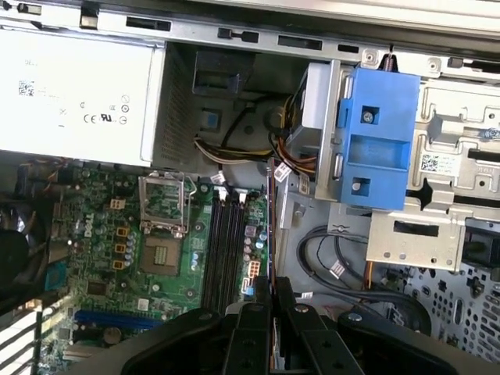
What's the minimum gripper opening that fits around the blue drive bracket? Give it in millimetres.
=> 42 millimetres
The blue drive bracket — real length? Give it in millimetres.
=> 82 millimetres
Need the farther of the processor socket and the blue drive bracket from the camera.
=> The processor socket
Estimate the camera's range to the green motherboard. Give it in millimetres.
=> 343 millimetres
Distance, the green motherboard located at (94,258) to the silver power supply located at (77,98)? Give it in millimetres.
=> 210 millimetres
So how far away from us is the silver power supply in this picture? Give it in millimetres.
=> 196 millimetres
